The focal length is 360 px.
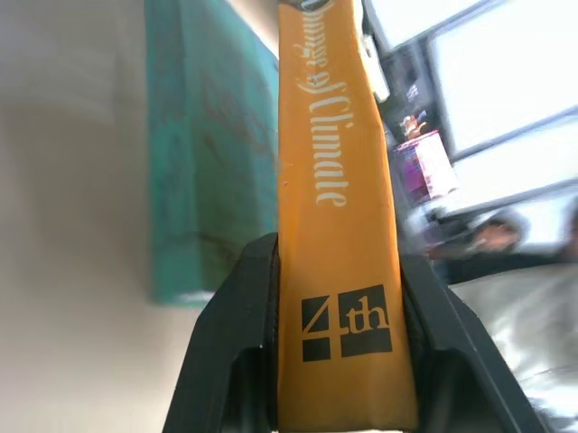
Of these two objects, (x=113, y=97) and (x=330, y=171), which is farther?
(x=113, y=97)

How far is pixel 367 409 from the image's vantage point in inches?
2.42

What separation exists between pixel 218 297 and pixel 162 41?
0.642ft

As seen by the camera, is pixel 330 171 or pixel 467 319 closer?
pixel 467 319

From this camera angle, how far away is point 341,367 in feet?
0.213

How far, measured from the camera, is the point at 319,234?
0.080 meters

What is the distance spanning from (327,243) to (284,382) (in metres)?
0.029

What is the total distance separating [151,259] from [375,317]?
0.457ft

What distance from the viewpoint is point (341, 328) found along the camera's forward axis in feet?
0.222

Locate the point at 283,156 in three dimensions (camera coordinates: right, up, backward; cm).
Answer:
(-0.2, 1.7, -9.8)

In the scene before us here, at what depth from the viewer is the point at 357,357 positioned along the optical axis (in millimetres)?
65

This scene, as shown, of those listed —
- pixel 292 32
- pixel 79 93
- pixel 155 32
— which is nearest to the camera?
pixel 292 32

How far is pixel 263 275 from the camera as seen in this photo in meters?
0.075

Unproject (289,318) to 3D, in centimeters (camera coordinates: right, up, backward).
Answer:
(0.0, -2.0, -7.2)

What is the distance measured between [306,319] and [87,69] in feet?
0.566

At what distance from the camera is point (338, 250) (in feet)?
0.249

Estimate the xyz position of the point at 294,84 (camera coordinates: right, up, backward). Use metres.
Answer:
(0.002, 0.043, -0.112)

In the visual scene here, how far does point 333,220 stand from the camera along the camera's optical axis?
3.19 inches

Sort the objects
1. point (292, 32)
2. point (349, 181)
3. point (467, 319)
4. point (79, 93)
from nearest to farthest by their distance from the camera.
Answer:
point (467, 319) → point (349, 181) → point (292, 32) → point (79, 93)

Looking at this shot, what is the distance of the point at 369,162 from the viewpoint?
0.088 meters

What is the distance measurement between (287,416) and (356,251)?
1.35 inches

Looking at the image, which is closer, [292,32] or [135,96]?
[292,32]
